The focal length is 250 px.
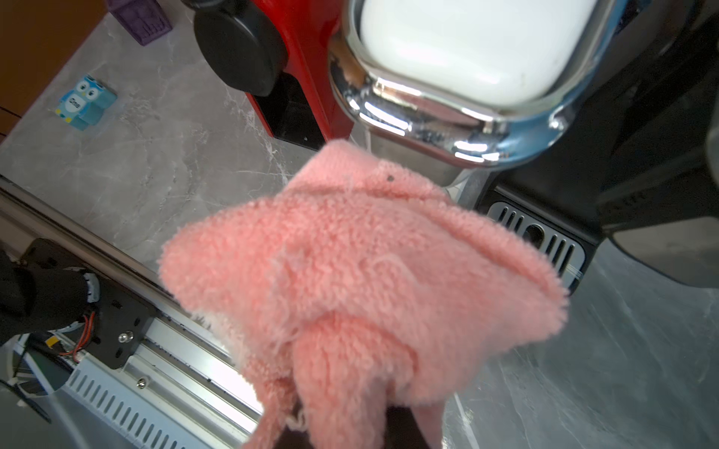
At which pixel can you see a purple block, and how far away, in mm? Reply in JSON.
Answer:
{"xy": [139, 19], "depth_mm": 387}

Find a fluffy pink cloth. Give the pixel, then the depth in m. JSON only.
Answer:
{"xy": [361, 264], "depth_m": 0.064}

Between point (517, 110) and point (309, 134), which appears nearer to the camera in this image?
point (517, 110)

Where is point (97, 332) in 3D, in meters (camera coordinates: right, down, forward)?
(-0.296, 0.124, 0.294)

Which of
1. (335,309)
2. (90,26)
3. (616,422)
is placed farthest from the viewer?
(90,26)

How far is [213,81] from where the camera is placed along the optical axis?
385 mm

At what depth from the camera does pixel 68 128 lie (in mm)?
381

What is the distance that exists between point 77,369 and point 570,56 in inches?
19.40

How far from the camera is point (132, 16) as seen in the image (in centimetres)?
38.1

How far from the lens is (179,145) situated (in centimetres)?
36.1

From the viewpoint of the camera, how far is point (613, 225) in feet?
0.444

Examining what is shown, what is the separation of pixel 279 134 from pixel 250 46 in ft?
0.587

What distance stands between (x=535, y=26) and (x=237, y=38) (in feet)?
0.565

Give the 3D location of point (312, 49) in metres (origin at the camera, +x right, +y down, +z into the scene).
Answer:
(-0.032, -0.132, 0.210)

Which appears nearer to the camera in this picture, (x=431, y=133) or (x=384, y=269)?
(x=384, y=269)

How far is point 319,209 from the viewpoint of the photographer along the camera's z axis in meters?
0.070

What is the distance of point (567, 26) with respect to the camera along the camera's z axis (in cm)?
8.4

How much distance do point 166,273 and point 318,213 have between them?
1.89 inches

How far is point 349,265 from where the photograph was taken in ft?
0.208
